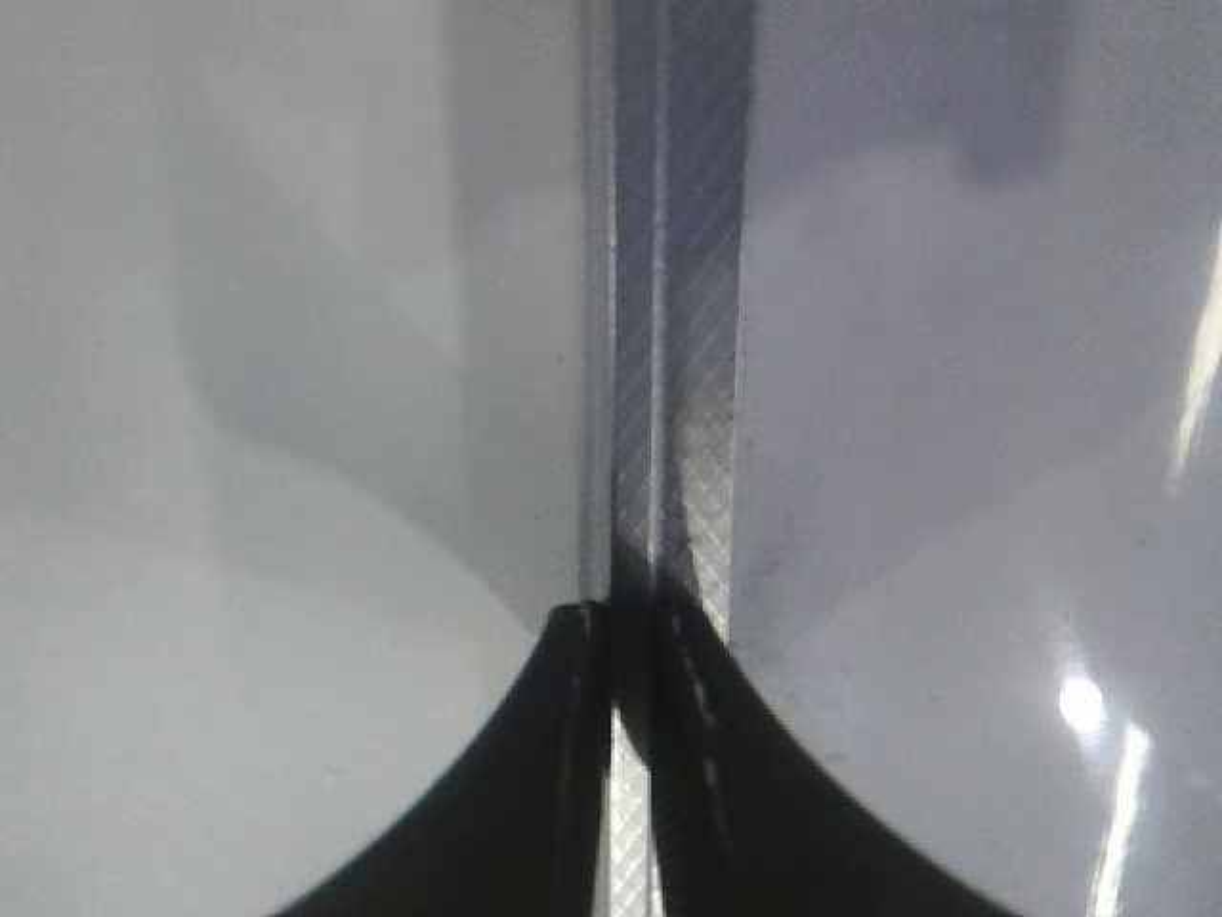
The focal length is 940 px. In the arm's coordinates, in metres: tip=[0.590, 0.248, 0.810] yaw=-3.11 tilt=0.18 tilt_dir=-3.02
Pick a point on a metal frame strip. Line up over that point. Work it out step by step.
Metal frame strip: pixel (669, 383)
Where the gripper would land: (612, 641)
Error right in the image ≈ 0.007 m
Error up in the image ≈ 0.039 m
Image right, in the arm's axes = (cos(yaw), sin(yaw)) = (cos(-3.11), sin(-3.11)) = (-1.000, -0.032)
Image up, in the arm's axes = (-sin(yaw), cos(yaw)) = (0.032, -1.000)
Move = error right * image right + error up * image up = 0.007 * (-1.000, -0.032) + 0.039 * (0.032, -1.000) = (-0.006, -0.039) m
Target = tip + move = (0.590, 0.248) + (-0.006, -0.039) = (0.584, 0.209) m
Distance to move = sqrt((-0.006)^2 + (-0.039)^2) = 0.039 m
Lined up before the move (within 0.02 m)? 0.039 >= 0.02, so no
